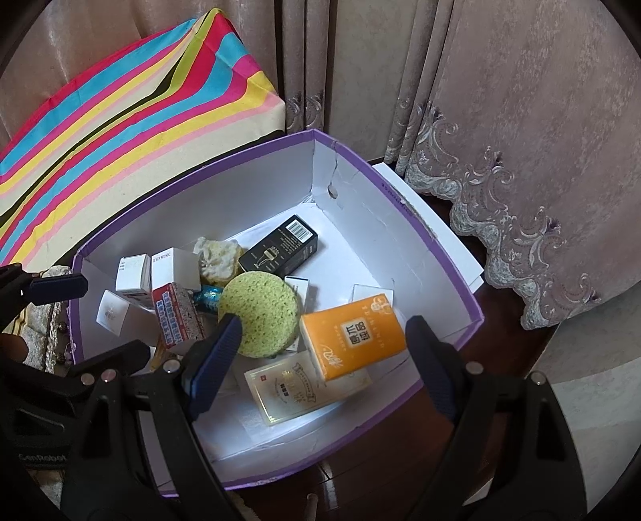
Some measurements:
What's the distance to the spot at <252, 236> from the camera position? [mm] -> 304 millimeters
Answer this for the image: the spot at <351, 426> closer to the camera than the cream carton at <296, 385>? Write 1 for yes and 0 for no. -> 1
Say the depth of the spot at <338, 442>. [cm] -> 11.4 centimeters
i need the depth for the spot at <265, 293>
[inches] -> 8.3 inches
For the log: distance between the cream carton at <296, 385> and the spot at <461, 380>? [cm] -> 14.6 centimeters
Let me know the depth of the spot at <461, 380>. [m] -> 0.063 meters
